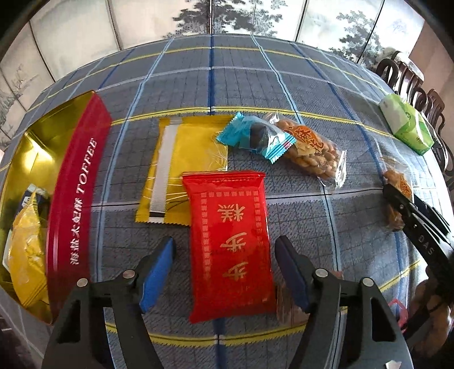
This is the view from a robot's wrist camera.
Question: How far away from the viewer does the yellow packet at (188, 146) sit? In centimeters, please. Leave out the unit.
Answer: 13.1

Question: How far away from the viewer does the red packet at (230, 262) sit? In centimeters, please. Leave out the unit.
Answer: 10.3

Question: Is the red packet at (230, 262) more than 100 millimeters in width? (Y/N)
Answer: N

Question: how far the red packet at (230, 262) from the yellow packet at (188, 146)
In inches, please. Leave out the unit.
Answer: 3.6

